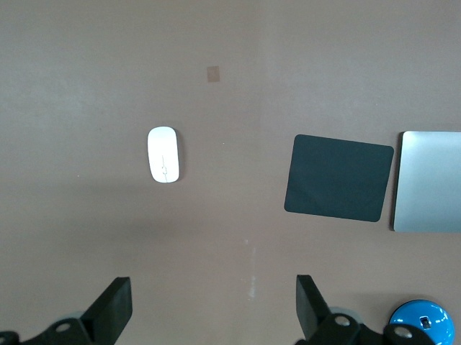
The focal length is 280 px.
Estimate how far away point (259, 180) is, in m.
0.576
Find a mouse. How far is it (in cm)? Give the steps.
Pixel: (162, 140)
Opposite edges: (161, 126), (165, 181)
Apparent size = √((165 − 161)² + (181 − 126)²) = 55 px
Actual size ≈ 11.1 cm
Distance = focal length × actual size ÷ apparent size = 280 × 11.1 ÷ 55 = 56.5 cm
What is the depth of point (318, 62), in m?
0.537
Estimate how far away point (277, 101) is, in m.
0.550
